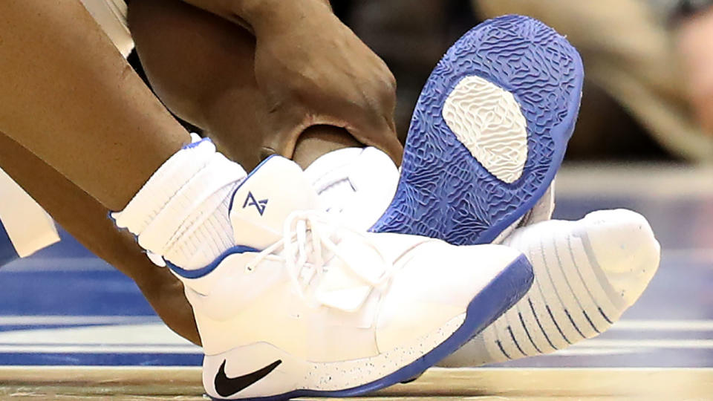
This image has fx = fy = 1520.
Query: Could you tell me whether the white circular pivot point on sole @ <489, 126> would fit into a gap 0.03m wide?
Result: No.
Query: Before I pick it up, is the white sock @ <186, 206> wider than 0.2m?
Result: No.
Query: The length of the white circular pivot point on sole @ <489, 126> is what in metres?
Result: 0.10m.
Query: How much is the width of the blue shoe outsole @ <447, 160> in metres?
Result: 0.13m.
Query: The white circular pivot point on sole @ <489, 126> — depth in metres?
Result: 1.30m.
